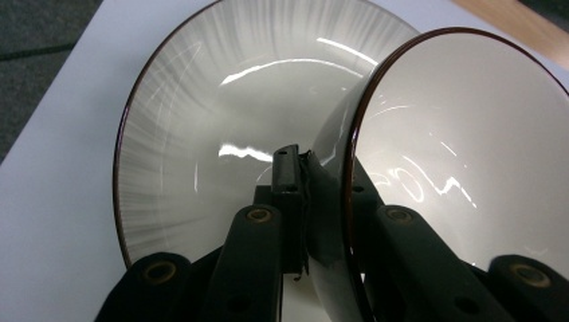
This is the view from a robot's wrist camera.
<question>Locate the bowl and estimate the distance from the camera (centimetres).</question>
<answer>column 463, row 167, 13.1cm</answer>
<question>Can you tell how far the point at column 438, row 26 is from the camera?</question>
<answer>Approx. 21.6cm.</answer>
